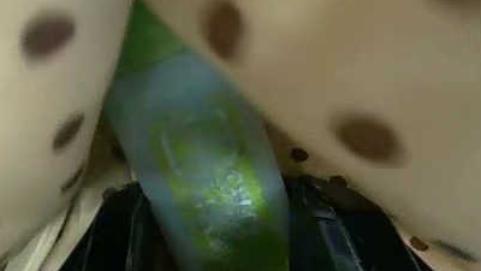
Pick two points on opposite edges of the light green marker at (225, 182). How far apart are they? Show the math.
Physical span ≈ 2.4 cm
Edge pixels: (155, 217), (275, 158)
Span in pixels = √((275 - 155)² + (217 - 158)²) = 134 px
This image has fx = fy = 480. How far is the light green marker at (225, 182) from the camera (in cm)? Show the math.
Depth = focal length · physical span / span in pixels = 480 · 2.4 / 134 = 8.6 cm
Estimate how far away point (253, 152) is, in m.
0.09
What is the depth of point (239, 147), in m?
0.08
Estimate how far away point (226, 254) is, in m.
0.09
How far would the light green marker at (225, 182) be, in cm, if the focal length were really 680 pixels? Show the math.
Depth = focal length · physical span / span in pixels = 680 · 2.4 / 134 = 12.2 cm
